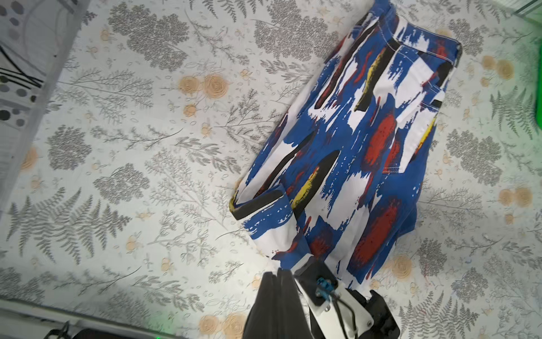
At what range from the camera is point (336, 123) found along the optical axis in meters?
0.317

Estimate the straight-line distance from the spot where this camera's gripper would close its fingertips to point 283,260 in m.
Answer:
0.165

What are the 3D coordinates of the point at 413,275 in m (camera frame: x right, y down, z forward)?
(0.244, 0.172, 0.335)

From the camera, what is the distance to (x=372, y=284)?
32.4cm

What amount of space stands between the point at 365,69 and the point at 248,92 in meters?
0.203

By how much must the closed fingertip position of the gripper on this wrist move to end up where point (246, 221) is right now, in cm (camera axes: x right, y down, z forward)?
(-3.8, 1.4, 16.0)

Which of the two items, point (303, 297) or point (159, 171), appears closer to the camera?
point (303, 297)

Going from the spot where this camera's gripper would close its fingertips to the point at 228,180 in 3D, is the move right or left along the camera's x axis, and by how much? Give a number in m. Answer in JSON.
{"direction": "left", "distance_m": 0.073}

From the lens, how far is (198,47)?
31.2 cm

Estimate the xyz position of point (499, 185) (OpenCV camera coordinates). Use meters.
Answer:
(0.435, 0.026, 0.367)

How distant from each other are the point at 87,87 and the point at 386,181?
49.7 cm

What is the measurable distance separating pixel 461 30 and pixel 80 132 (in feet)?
2.290

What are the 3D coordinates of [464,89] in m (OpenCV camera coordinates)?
(0.370, -0.147, 0.370)

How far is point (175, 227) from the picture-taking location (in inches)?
11.51

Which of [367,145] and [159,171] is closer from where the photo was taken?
[159,171]

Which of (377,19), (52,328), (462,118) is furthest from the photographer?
(462,118)

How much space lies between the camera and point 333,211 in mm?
312

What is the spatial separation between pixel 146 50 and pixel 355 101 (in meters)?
0.347

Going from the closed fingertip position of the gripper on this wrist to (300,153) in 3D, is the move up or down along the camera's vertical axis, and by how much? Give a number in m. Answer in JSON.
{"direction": "up", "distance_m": 0.076}

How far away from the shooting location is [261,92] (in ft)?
1.053

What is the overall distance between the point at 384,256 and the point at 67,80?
56.5cm

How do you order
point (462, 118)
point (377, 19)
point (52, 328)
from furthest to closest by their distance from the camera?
point (462, 118), point (377, 19), point (52, 328)

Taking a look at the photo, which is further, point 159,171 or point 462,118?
point 462,118

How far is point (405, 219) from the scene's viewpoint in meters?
0.332

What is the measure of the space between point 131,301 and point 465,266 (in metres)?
0.564

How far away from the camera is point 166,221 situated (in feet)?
0.956

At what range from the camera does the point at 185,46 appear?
12.19 inches
